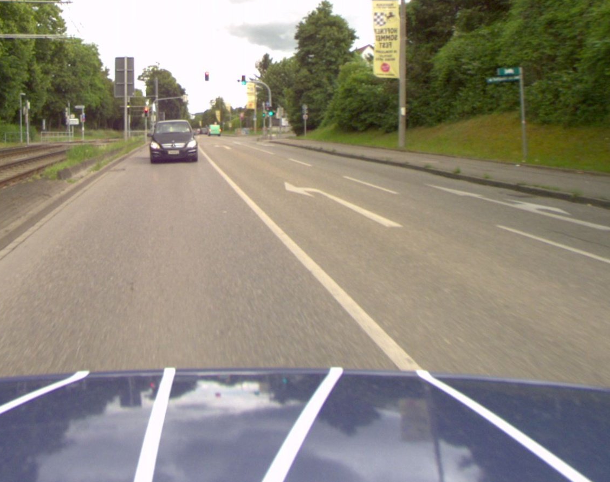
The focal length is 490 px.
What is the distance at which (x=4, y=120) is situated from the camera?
3067 cm

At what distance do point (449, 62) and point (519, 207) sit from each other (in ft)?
44.2

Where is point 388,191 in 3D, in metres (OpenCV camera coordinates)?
(1.67, -1.13, 11.73)

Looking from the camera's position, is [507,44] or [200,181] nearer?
[200,181]

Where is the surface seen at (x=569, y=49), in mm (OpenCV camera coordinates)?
(8574, -6593, 18509)

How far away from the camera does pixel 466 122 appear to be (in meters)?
22.9

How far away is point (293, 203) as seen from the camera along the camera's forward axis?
31.8 feet

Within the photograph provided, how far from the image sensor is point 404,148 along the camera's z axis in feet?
76.8

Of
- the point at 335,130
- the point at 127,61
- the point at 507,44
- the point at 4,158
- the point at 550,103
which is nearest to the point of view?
the point at 550,103

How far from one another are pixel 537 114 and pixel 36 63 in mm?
35962

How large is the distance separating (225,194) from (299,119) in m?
37.4

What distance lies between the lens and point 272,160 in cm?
1914

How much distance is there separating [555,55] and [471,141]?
154 inches

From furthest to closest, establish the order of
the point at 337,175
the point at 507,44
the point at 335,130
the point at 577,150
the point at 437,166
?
the point at 335,130 > the point at 507,44 > the point at 437,166 > the point at 577,150 > the point at 337,175

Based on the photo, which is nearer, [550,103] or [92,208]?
[92,208]

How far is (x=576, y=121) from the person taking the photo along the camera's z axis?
56.7ft

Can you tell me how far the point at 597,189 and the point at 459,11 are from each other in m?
16.2

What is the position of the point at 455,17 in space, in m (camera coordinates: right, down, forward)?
(7.15, -10.92, 25.09)

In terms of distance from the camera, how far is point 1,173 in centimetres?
1416

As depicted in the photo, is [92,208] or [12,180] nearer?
[92,208]

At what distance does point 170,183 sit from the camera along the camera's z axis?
1267 cm

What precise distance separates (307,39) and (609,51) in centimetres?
3410

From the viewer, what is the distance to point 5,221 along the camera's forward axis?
6.63 m
